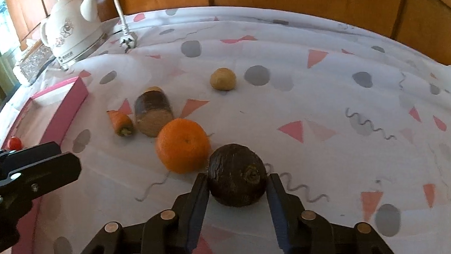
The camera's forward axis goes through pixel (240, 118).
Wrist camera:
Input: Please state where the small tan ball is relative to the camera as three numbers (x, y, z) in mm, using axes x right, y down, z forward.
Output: (-14, -49, 193)
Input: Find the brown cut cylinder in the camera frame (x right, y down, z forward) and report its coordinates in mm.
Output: (-69, -12, 149)
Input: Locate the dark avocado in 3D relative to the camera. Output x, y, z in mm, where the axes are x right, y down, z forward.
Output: (1, 29, 111)
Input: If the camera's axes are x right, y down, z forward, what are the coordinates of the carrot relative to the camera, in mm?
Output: (-106, -3, 155)
